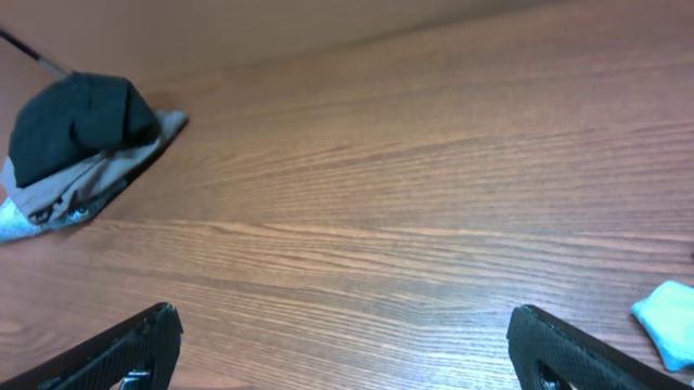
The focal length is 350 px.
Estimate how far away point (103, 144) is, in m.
0.527
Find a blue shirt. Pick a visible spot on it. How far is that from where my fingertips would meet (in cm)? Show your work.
Where the fingertips would meet: pixel (343, 322), depth ≈ 9.5 cm
Blue shirt: pixel (667, 315), depth ≈ 22.0 cm
Forward = object depth - fingertip depth = 22.0 - 9.5 = 12.5 cm
Right of the fingertips ≈ 20.4 cm
Down from the fingertips ≈ 4.2 cm
Distance = sqrt(forward^2 + right^2 + down^2) = sqrt(12.5^2 + 20.4^2 + 4.2^2) = 24.3 cm
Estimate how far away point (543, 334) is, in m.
0.079
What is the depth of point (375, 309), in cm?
30.6
